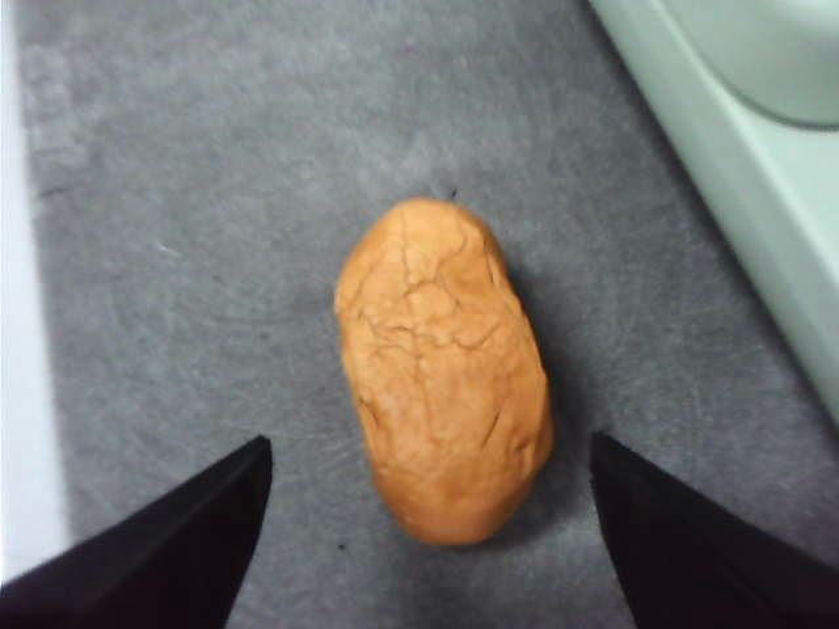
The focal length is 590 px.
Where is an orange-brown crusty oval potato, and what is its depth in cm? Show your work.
Position in the image: (442, 367)
Edges: (400, 202), (489, 536)
Size in the image = √((489 − 400)² + (536 − 202)²) = 346 px
Actual size ≈ 8.8 cm
Distance from the camera = focal length × actual size ÷ size in the image = 590 × 8.8 ÷ 346 = 15.0 cm
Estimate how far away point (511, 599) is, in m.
0.162
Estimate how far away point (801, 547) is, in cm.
16.4
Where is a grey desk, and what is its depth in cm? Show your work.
Position in the image: (197, 198)
Edges: (47, 314), (762, 314)
Size in the image = 762 − 47 = 715 px
Actual size ≈ 23.1 cm
Distance from the camera = focal length × actual size ÷ size in the image = 590 × 23.1 ÷ 715 = 19.1 cm
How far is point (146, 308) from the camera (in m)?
0.195
